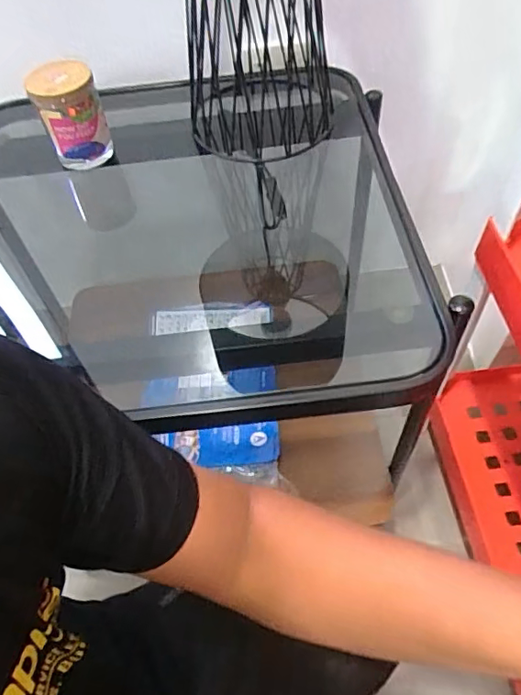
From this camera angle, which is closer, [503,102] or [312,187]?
[312,187]

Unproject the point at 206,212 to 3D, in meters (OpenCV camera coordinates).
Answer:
(-0.091, -0.231, 0.895)

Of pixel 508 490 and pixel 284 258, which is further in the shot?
pixel 284 258

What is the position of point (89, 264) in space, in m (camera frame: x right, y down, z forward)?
(-0.334, -0.162, 1.025)

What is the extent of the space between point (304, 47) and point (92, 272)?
58.6 centimetres

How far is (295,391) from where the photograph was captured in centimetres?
42.2

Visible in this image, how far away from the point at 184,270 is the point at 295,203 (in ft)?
0.894

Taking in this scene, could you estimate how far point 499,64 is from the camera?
0.851 m

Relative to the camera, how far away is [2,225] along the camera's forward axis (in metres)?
0.766

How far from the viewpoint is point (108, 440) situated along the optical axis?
311 mm

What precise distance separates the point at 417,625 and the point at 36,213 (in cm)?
91.8

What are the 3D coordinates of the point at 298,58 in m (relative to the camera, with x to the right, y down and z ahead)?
(0.049, -0.372, 0.676)

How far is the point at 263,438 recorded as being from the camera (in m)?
0.790

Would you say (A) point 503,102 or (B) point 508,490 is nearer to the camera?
(B) point 508,490

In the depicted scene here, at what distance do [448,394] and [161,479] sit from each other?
68.3 centimetres

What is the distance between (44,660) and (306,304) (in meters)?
0.857

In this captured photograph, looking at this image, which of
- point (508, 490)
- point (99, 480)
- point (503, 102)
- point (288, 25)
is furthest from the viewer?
point (503, 102)

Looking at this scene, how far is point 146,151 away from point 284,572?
0.552 meters

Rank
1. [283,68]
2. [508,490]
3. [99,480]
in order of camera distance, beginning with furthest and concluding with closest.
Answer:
[508,490]
[283,68]
[99,480]

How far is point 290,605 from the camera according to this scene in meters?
0.353

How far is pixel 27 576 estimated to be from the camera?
249mm

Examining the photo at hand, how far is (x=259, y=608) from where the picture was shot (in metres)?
0.367

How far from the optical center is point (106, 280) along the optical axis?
1.040m
